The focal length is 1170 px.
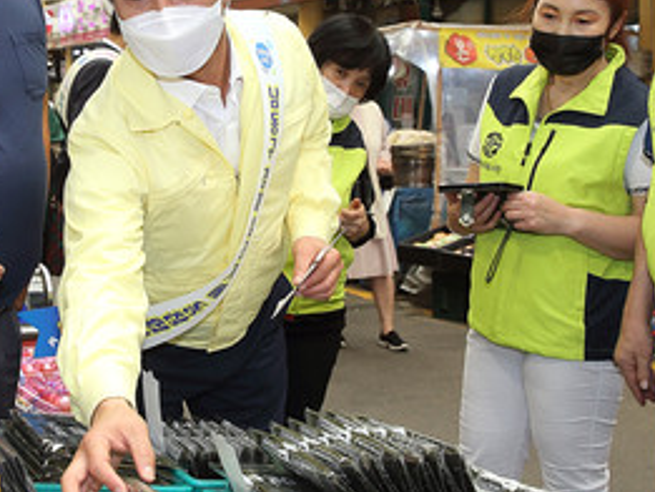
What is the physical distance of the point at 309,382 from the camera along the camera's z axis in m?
3.94

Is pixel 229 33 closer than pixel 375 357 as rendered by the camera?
Yes

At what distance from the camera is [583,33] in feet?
9.69

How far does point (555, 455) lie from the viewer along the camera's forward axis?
292 cm

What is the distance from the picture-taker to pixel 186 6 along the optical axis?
205 cm

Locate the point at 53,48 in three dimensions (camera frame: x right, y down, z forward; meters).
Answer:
(-2.89, -2.08, 12.12)

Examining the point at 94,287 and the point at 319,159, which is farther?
the point at 319,159

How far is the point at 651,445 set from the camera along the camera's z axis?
5.68 m

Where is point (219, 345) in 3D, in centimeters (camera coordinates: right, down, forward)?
(-22, 21, 243)

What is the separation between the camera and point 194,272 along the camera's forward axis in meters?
2.25

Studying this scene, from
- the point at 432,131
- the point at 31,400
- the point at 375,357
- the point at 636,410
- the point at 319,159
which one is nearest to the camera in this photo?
the point at 319,159

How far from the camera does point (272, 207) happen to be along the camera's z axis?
2271 millimetres

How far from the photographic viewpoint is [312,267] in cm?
222

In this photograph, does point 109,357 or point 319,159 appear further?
point 319,159

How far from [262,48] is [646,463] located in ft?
12.2

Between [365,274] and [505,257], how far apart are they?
390 cm

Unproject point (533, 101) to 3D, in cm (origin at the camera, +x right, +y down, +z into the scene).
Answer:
(53, -38, 313)

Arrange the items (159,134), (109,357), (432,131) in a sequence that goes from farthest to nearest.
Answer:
(432,131) > (159,134) > (109,357)

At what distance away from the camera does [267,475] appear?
1713mm

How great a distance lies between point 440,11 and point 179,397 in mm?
9847

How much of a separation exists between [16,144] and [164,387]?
61cm

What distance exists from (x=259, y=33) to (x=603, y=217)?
1018mm

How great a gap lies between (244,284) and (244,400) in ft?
1.12
